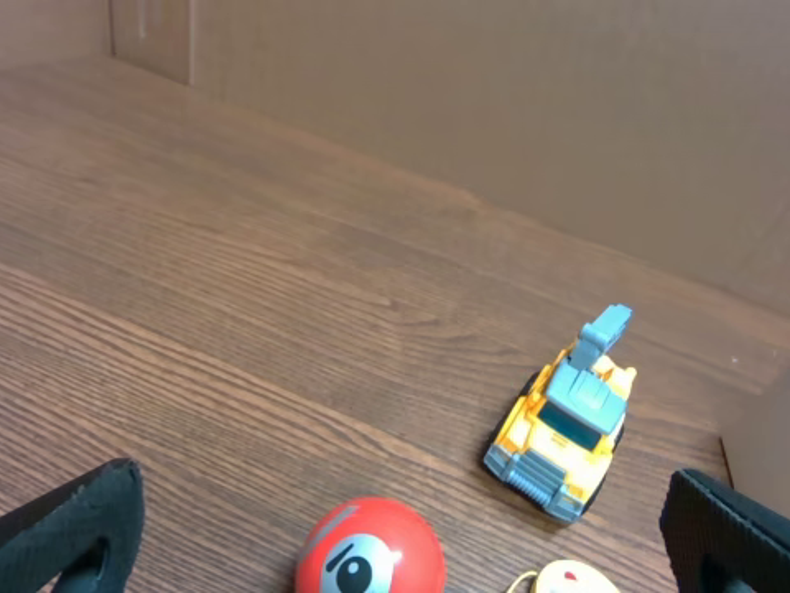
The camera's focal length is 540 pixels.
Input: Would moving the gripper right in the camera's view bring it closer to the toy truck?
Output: yes
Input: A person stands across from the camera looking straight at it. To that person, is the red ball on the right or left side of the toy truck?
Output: right
